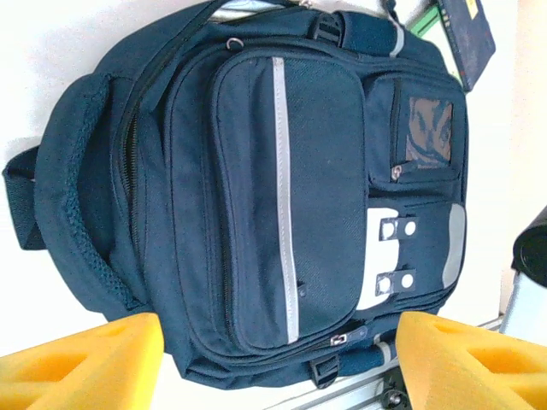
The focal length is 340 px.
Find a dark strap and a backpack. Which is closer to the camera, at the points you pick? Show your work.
Dark strap: at (18, 172), depth ≈ 21.1 cm
Backpack: at (249, 179), depth ≈ 23.7 cm
Comparison: 21.1 < 23.7
Closer: dark strap
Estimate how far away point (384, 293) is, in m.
0.348
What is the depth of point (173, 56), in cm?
22.2
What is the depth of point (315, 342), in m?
0.292
